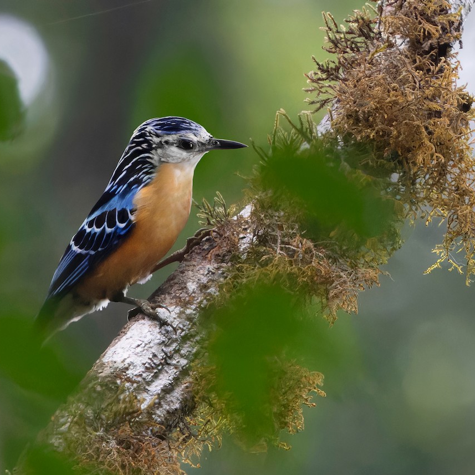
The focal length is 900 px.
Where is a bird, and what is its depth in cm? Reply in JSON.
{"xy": [130, 222], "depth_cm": 39.0}
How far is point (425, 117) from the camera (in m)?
0.369
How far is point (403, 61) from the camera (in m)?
0.372
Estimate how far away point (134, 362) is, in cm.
34.7
